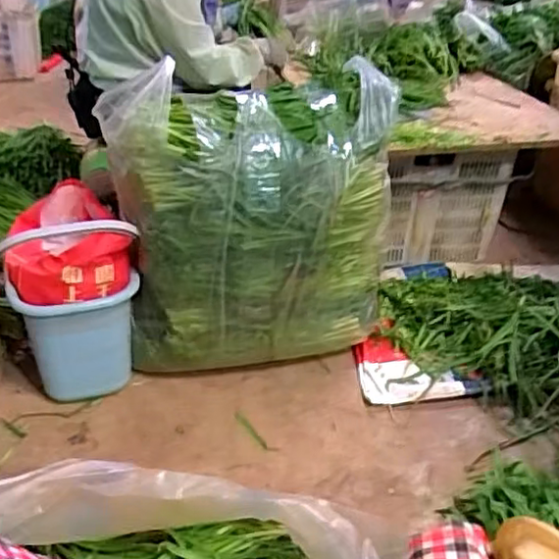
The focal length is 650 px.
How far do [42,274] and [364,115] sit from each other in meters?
0.64

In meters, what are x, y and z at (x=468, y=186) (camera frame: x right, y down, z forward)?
(0.440, -0.216, 1.572)

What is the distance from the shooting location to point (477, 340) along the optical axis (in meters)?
1.40

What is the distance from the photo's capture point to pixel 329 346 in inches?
53.68

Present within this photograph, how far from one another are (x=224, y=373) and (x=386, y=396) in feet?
1.11

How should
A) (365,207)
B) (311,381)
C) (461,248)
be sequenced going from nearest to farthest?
(365,207) → (311,381) → (461,248)

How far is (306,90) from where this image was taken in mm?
1184

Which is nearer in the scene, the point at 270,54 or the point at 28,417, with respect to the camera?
the point at 28,417

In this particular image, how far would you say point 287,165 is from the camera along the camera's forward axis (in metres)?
1.14

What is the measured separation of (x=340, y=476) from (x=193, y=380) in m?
0.38

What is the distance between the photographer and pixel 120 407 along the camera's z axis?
4.243 ft

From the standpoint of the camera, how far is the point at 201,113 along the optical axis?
1.13 metres

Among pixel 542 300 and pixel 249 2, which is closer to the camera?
pixel 542 300

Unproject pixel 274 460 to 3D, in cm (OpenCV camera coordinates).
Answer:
(-1.0, 33.1, 118.0)

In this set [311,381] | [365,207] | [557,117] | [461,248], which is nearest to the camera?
[365,207]

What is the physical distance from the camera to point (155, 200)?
45.19 inches

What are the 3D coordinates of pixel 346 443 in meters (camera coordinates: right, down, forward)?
(0.124, 0.307, 1.218)

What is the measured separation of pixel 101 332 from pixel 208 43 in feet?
2.37

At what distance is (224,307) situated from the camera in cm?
127.1

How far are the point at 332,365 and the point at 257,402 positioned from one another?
20.4cm

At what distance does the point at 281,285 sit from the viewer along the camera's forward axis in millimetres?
1250

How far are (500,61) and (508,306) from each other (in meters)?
0.75

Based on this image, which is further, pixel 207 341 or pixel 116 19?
pixel 116 19
